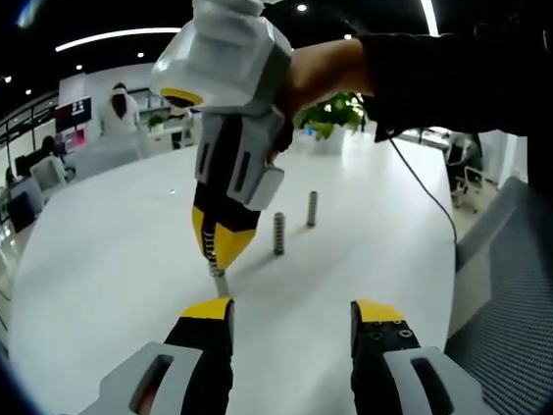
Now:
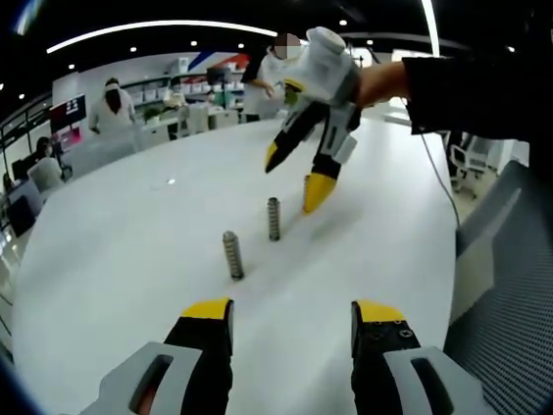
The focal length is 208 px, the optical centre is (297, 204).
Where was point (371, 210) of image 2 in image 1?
[371, 225]
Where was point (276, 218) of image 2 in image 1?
[281, 232]
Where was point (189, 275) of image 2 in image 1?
[193, 283]
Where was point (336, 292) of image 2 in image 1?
[336, 303]
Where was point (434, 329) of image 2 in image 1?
[432, 339]
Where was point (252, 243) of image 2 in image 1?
[256, 256]
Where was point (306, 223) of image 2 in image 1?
[309, 237]
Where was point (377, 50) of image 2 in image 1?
hidden
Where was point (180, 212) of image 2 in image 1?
[184, 222]
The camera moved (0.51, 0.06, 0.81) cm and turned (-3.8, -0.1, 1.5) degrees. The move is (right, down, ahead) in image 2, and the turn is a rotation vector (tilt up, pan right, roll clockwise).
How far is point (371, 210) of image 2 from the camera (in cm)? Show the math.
Same point in image 1: (371, 225)
Lens distortion: small
With the camera's turn undone = (371, 225) rotated by (3.8, 0.1, -1.5) degrees = (371, 209)
Disparity in y = 209 − 210 = -1 px, too small to triangulate
Depth by eye ≈ 33.8 cm
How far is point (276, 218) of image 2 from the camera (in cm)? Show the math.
Same point in image 1: (281, 232)
Lens distortion: small
With the camera's turn undone = (281, 232) rotated by (3.8, 0.1, -1.5) degrees = (282, 218)
Disparity in x = 282 − 276 = 6 px, too small to triangulate
Depth by eye ≈ 25.3 cm
